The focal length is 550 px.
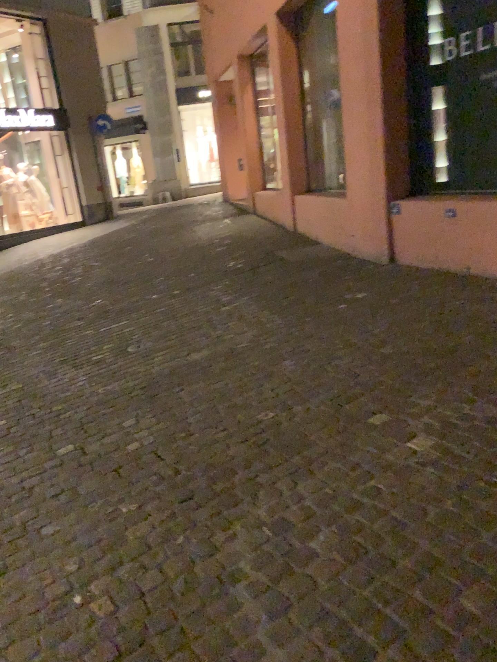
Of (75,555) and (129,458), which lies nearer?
(75,555)

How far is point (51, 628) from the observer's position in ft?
6.01

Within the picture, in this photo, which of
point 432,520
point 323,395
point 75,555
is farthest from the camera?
point 323,395

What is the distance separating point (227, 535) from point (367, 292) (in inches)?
128

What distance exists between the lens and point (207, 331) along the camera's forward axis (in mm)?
4770

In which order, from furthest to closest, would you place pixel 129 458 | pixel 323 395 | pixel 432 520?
pixel 323 395
pixel 129 458
pixel 432 520

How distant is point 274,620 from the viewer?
1.67m

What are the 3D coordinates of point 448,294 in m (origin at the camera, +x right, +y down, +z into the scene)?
(1.64, -0.24, 4.47)

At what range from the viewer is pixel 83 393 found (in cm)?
393

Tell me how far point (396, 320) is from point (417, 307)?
0.31 m

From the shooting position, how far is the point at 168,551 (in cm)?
210

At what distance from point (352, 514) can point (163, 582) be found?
29.0 inches

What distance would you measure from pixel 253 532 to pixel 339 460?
1.87 feet

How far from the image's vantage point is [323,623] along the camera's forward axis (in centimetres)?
163

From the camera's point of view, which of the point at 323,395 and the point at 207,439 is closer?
the point at 207,439

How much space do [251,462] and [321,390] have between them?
2.61ft

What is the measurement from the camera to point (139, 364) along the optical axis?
427cm

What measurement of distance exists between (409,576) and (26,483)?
198 cm

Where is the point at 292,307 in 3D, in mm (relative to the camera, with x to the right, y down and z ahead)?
(408, -145, 4945)

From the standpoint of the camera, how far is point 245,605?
176cm

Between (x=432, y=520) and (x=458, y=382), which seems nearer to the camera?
(x=432, y=520)

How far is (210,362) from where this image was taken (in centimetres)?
403

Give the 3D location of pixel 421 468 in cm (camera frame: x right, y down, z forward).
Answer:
(73, 60, 229)
